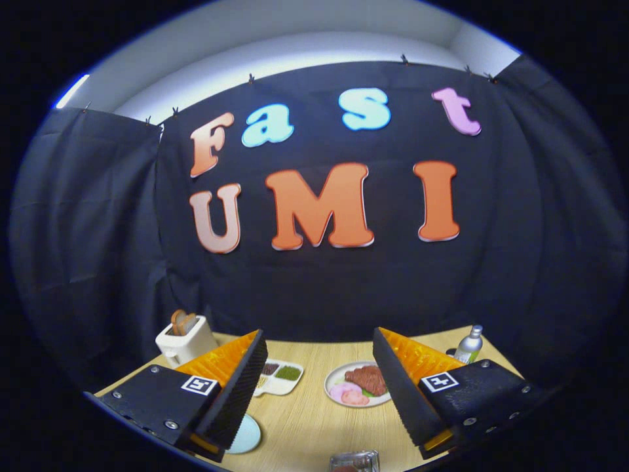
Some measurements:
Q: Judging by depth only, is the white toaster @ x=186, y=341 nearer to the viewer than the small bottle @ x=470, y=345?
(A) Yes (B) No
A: B
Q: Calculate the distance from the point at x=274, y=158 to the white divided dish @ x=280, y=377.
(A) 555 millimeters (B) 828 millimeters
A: B
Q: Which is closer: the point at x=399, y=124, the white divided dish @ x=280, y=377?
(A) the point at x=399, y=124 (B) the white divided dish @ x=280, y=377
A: B
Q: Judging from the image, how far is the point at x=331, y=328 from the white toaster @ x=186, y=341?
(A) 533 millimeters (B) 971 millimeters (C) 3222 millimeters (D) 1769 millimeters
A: A
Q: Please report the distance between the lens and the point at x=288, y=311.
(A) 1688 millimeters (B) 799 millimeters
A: B
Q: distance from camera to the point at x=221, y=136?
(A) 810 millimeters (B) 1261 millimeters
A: A
